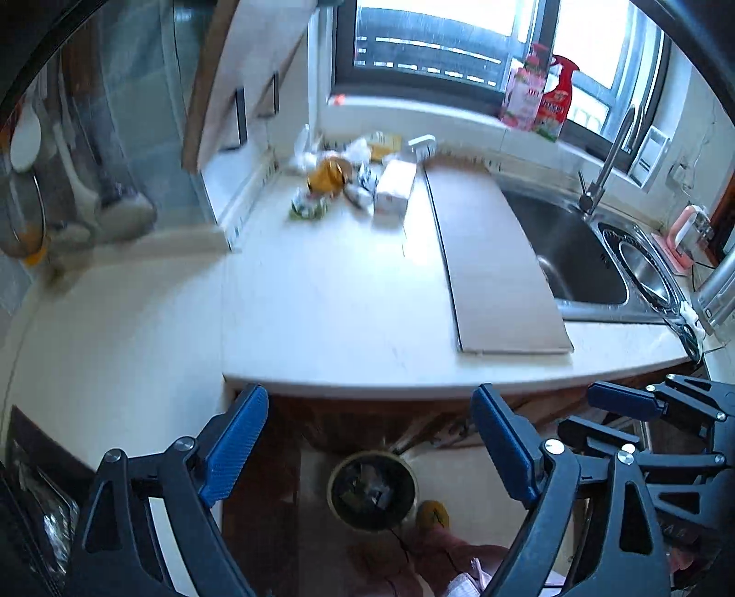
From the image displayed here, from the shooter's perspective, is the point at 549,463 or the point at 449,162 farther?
the point at 449,162

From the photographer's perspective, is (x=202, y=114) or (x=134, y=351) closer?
(x=202, y=114)

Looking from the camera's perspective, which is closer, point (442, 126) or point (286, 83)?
point (286, 83)

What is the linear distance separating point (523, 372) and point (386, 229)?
27.4cm

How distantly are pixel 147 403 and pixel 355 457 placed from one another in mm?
581

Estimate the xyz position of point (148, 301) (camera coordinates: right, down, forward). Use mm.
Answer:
(-305, -14, 311)

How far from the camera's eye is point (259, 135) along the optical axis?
0.436 metres

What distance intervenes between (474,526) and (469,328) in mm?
889

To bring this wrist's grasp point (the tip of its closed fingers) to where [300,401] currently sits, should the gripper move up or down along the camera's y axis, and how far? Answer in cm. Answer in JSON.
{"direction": "down", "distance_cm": 6.8}

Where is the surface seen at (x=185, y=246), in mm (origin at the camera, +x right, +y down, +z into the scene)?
(-269, -96, 353)

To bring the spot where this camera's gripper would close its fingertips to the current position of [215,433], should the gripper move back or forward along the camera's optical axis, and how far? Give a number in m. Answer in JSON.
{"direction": "back", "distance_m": 0.053}

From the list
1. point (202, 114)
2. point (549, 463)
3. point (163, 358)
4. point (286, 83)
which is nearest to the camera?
point (549, 463)

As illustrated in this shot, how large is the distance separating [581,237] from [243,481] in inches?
35.64

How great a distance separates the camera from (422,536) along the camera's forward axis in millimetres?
701

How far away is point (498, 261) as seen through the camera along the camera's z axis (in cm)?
37.7

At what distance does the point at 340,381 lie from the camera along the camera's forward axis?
0.272m

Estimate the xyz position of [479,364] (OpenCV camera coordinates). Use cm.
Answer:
(12.4, 5.9, 28.9)

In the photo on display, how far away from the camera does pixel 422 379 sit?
27.7cm

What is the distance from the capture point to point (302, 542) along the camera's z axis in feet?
2.229

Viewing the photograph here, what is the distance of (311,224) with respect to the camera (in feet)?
1.344

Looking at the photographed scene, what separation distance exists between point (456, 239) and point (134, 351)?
0.473 meters

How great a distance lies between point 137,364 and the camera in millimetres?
258

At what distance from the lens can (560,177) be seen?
0.601 m

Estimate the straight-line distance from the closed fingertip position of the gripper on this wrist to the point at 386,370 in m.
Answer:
0.154

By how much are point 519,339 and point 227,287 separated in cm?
36.6

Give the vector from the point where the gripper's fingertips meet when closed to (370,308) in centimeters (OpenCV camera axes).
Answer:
(0.5, -3.8, 19.4)

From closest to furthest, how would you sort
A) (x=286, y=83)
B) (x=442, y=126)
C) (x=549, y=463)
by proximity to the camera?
1. (x=549, y=463)
2. (x=286, y=83)
3. (x=442, y=126)
